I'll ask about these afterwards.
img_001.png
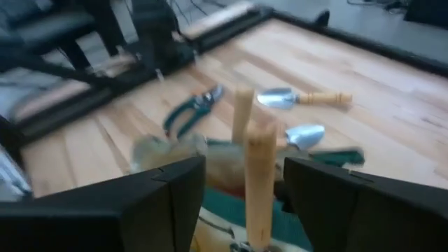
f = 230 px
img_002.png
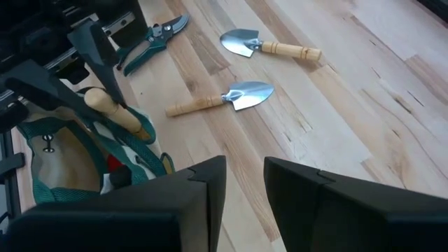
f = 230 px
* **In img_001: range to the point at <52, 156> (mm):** 414
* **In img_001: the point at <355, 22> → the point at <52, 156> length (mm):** 2982
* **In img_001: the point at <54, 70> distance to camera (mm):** 401
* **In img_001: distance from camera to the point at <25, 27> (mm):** 667
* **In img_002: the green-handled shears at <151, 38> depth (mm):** 415
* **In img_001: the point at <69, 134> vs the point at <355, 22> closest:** point at <69, 134>
